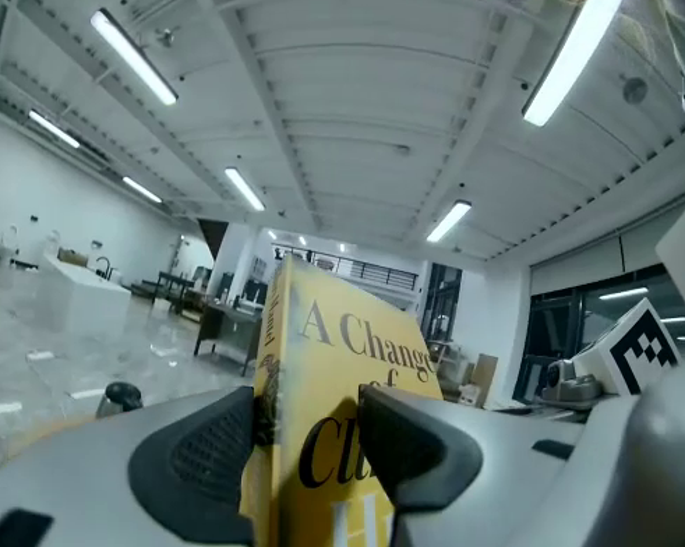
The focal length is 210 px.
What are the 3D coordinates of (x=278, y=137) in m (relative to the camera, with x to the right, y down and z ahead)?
(-0.681, -1.583, 2.107)

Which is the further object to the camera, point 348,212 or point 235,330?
point 348,212

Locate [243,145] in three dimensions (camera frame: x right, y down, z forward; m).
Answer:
(-1.324, -1.839, 2.496)

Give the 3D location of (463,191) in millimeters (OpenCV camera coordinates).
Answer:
(1626, -1075, 2588)

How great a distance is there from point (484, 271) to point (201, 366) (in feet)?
17.676

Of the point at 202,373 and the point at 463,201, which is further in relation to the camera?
the point at 463,201

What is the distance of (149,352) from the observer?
5.588 feet

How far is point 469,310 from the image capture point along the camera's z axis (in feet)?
14.499

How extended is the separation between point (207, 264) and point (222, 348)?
240.5 centimetres

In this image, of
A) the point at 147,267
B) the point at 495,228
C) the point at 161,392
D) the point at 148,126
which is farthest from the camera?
the point at 147,267

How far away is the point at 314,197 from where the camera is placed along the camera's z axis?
11.950 ft

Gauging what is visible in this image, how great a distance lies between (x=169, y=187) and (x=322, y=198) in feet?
11.903

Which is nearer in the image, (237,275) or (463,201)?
(463,201)

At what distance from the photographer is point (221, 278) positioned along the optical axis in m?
4.241

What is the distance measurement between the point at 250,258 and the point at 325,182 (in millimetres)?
2497

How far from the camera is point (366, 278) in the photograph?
5.201 metres

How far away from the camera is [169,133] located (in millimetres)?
2172

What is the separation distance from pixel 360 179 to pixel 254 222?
8.804ft

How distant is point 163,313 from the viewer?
3.522 metres

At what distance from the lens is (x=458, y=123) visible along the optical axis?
1.674 meters

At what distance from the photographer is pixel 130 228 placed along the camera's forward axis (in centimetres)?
350.5

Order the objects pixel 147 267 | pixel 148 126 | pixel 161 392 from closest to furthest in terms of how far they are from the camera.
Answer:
1. pixel 161 392
2. pixel 148 126
3. pixel 147 267

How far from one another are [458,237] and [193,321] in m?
5.710
